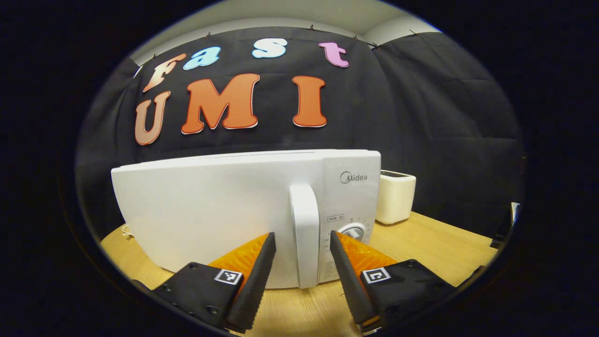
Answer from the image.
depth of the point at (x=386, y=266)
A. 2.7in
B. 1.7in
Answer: A. 2.7in
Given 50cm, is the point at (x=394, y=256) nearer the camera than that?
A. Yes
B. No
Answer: A. Yes
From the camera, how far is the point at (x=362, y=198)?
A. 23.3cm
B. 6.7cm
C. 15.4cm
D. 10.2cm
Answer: C. 15.4cm
